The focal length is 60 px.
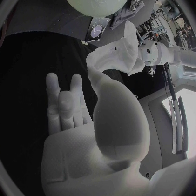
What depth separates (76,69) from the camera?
605mm

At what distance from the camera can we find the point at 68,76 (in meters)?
0.513

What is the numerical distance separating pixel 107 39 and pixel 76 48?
43.5 centimetres

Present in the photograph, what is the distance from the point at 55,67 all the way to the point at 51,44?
0.659 feet

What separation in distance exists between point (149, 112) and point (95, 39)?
2.098 metres

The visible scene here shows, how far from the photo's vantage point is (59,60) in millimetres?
455

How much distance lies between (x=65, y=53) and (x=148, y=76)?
2.769 m

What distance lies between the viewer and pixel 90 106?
0.684 m

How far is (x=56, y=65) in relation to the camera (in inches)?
16.73

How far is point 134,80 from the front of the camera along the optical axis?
2.253 metres

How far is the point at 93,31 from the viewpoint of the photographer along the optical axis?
29.8cm

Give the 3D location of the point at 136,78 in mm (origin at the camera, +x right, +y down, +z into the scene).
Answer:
(1554, -626, 2189)

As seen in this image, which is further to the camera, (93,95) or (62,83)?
(93,95)

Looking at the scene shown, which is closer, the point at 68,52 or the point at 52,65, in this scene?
the point at 52,65

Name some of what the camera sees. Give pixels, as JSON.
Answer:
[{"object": "sheet", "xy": [117, 52]}]

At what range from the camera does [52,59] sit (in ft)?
1.277

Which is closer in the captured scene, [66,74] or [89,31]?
[89,31]

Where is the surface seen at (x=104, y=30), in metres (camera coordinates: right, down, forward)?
(0.050, -0.378, 0.338)
